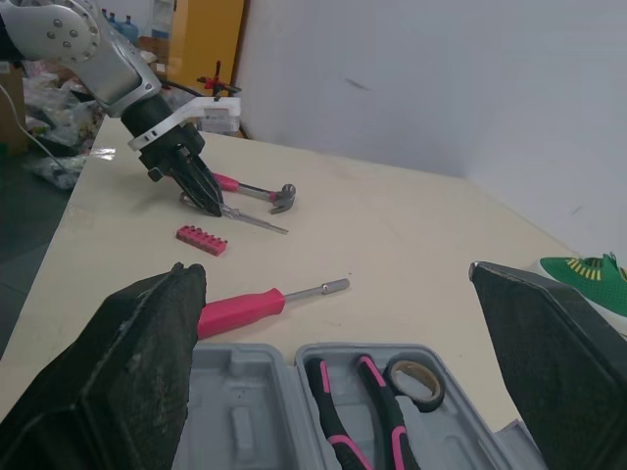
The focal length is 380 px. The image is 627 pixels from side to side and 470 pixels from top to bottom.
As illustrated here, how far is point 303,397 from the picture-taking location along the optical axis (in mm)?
237

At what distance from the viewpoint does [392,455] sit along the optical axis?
0.702 ft

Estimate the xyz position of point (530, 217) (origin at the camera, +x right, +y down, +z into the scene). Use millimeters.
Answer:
(446, -44, 790)

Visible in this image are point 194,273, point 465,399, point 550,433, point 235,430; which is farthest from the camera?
point 465,399

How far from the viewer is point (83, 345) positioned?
60 mm

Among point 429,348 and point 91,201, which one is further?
point 91,201

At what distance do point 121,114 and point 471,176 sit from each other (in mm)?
775

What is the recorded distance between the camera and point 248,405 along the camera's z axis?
0.741 feet

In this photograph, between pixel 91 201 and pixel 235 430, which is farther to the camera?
pixel 91 201

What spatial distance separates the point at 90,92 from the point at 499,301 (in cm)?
40.0

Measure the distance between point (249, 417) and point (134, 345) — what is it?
7.08 inches

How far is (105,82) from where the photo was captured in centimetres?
35.5

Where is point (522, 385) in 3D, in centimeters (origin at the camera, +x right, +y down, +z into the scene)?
(4.2, 3.0, 7.7)

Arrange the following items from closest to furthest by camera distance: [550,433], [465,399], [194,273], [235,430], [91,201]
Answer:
[550,433]
[194,273]
[235,430]
[465,399]
[91,201]

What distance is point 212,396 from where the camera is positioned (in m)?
0.227

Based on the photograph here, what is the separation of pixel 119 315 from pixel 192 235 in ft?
1.068

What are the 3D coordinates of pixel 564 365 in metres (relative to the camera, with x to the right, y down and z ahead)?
(0.042, 0.021, 0.065)

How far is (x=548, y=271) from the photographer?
540 mm

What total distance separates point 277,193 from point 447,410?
331mm

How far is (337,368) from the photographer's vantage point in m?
0.263

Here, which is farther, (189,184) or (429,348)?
(189,184)

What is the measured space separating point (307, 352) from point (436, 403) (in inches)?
3.69

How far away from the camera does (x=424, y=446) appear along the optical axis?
22.8 centimetres
